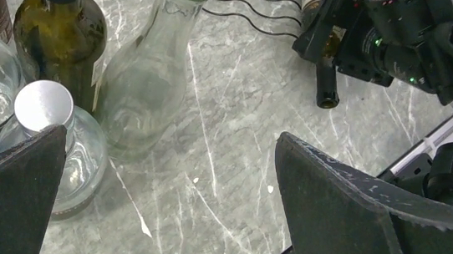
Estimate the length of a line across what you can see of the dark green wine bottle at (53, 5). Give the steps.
Actual size ~ 5.9 cm
Edges: (24, 1), (101, 12)
Size in pixels = sqrt((101 - 24)**2 + (12 - 1)**2) = 78 px
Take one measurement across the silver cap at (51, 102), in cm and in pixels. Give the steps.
Actual size ~ 3.3 cm
Edges: (14, 112), (72, 98)
Size in pixels = sqrt((72 - 14)**2 + (112 - 98)**2) = 60 px
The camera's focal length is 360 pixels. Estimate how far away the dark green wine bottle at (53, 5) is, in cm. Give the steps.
Depth = focal length * actual size / size in pixels = 360 * 5.9 / 78 = 27.2 cm
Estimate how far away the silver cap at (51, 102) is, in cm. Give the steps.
Depth = focal length * actual size / size in pixels = 360 * 3.3 / 60 = 19.8 cm
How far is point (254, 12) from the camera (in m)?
0.620
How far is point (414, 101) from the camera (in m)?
0.644
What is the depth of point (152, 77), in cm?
30.0
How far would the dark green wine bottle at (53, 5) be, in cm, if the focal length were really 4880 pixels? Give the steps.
Depth = focal length * actual size / size in pixels = 4880 * 5.9 / 78 = 369.1 cm
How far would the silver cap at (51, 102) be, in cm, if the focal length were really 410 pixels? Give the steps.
Depth = focal length * actual size / size in pixels = 410 * 3.3 / 60 = 22.6 cm
